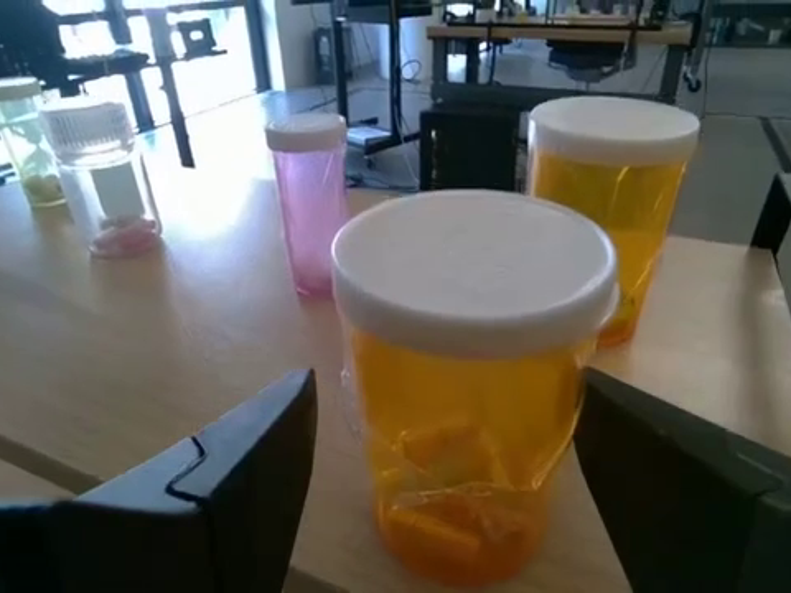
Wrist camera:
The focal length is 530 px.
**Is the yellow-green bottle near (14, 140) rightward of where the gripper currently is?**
No

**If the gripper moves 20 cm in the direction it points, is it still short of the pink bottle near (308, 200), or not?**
No

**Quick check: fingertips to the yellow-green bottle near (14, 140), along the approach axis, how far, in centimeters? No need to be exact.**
18

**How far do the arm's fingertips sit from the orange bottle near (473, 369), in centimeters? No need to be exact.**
3

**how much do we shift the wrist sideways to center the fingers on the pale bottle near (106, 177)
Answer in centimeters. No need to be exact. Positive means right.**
-13

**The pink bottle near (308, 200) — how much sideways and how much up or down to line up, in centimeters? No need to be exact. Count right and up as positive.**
(-4, +2)

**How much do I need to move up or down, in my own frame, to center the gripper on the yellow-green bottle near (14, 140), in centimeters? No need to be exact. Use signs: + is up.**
+4

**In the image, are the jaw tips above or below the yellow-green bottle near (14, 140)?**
Below

